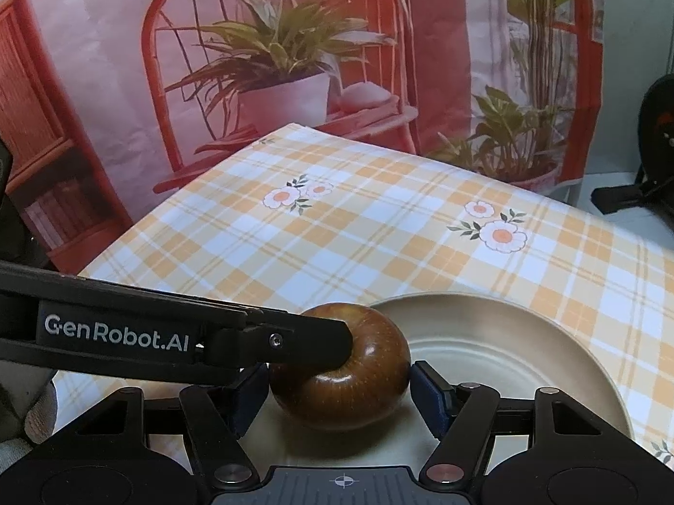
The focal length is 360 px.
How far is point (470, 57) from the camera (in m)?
0.512
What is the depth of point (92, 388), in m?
0.227
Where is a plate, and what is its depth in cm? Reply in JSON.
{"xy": [497, 343], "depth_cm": 18.7}
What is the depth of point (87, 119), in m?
0.407
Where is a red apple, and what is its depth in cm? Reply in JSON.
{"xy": [360, 393], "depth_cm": 12.6}
